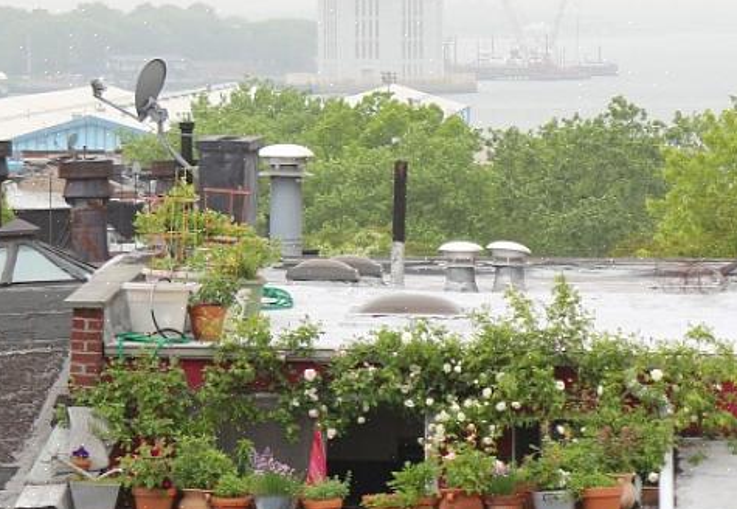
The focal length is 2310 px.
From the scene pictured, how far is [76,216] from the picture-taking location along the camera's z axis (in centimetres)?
3932

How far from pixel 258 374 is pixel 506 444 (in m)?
2.24

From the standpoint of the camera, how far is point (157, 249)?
2350cm

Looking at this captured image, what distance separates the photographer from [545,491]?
1856 centimetres

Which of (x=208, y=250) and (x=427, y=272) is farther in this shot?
(x=427, y=272)

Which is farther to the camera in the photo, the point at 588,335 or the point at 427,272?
the point at 427,272

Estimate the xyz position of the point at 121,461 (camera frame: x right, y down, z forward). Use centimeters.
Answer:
(-201, 169, 1886)

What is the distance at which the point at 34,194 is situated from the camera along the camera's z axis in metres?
79.5

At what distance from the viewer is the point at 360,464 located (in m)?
24.2

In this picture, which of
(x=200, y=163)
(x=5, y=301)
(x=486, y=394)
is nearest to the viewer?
(x=486, y=394)

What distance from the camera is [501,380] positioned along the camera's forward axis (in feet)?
63.2

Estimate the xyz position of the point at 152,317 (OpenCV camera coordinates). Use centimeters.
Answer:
(-193, 56, 2065)

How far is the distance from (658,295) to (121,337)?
7.96 metres

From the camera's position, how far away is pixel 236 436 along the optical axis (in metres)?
20.5

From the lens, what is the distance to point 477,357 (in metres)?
19.6

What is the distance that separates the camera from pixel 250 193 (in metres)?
33.9

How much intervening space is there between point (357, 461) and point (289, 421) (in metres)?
4.36

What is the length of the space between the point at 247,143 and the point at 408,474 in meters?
16.2

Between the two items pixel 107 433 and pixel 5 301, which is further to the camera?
pixel 5 301

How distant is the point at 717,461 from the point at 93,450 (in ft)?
17.7

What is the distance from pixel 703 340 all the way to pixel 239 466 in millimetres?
4192

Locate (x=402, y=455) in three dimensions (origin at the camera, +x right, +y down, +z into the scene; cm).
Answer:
(36, 211, 2421)

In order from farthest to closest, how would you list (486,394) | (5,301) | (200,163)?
(200,163)
(5,301)
(486,394)
